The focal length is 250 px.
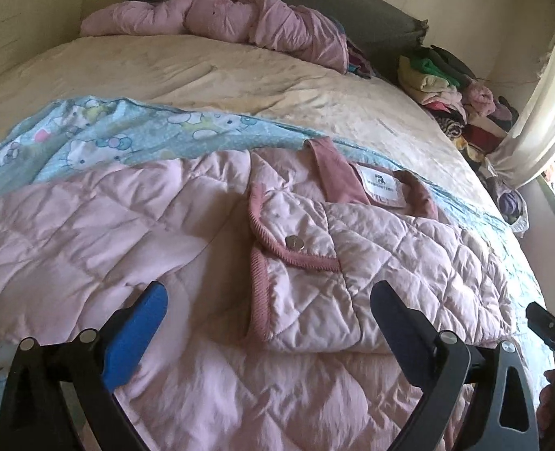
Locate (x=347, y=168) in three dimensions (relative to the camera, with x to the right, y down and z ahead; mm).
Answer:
(90, -72, 306)

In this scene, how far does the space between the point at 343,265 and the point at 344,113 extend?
0.547 m

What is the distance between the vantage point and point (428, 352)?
0.062 meters

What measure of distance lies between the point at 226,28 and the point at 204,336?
1.195 meters

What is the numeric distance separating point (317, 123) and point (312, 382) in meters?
0.484

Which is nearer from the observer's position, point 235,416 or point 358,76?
point 235,416

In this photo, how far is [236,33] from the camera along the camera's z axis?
0.870 metres

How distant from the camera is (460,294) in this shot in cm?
21.1

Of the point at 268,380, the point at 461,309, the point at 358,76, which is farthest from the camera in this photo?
the point at 358,76

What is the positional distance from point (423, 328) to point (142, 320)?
0.339 feet

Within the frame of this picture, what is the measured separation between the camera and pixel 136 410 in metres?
0.097

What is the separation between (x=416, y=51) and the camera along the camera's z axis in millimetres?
1245

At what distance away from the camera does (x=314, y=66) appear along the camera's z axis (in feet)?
3.043

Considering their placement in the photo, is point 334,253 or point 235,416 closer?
point 235,416

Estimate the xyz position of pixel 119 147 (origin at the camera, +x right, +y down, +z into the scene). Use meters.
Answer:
(-0.215, -0.106, 0.280)

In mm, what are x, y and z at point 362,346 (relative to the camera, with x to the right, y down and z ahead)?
(59, 83, 151)

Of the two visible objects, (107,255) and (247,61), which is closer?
(107,255)

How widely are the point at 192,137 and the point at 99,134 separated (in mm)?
151

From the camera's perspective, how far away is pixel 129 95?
1.286 feet

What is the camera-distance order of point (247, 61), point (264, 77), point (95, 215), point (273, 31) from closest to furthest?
1. point (95, 215)
2. point (264, 77)
3. point (247, 61)
4. point (273, 31)

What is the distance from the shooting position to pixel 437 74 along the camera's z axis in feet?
3.630

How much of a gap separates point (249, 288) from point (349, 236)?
0.093 meters

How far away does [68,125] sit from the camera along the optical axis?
0.284 metres
